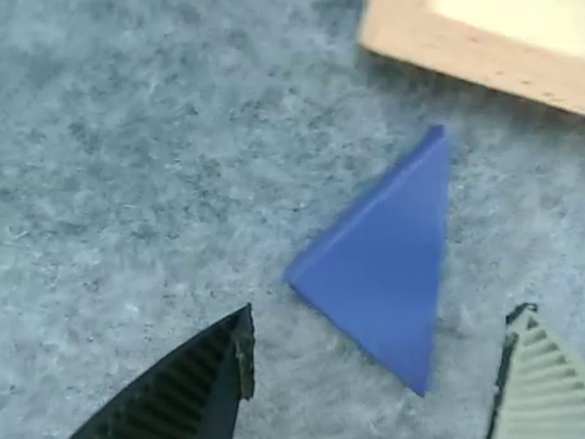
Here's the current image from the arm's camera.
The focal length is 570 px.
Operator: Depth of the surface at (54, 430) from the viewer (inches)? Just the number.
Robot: 6.0
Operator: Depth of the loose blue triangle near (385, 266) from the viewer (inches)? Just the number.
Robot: 5.0
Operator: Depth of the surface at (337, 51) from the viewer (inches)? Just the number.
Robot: 4.6
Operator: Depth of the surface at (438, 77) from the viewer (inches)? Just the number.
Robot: 4.7
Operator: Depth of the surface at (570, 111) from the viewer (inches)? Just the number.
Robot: 4.8
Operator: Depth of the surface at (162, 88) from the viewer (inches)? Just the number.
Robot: 4.7
